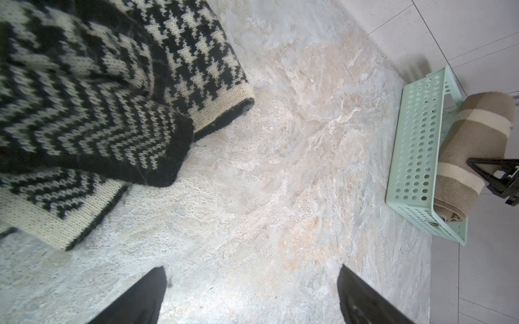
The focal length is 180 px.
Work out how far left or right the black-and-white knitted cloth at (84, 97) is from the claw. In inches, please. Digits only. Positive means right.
-3.8
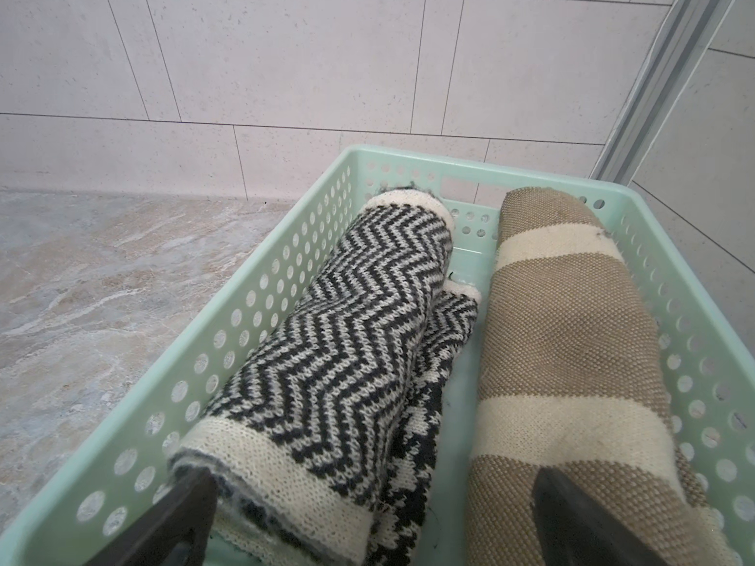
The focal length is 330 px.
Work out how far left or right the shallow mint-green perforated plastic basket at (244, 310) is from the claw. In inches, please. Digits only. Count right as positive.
-2.8
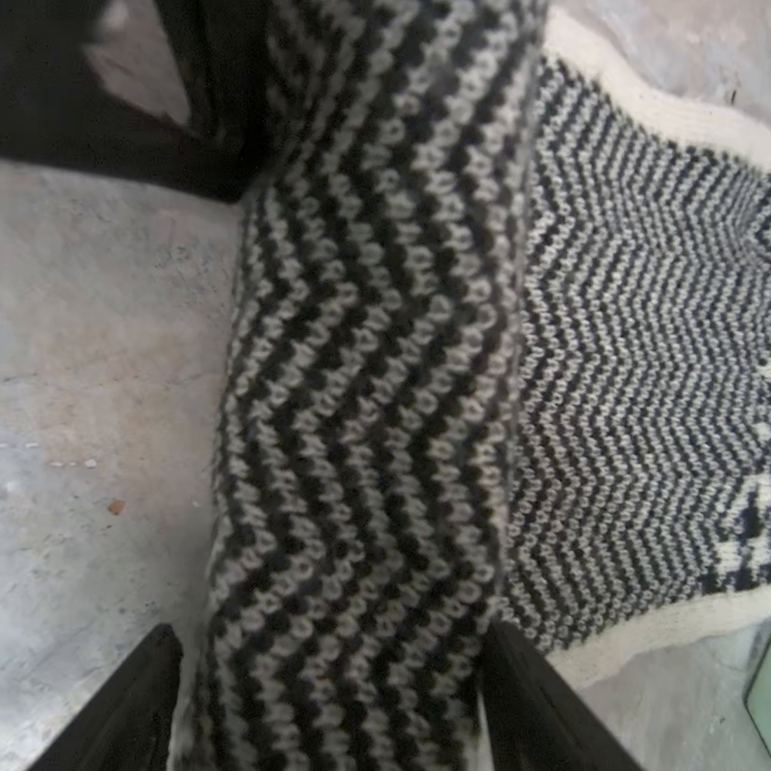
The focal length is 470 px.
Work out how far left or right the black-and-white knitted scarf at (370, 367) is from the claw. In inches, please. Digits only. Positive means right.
0.2
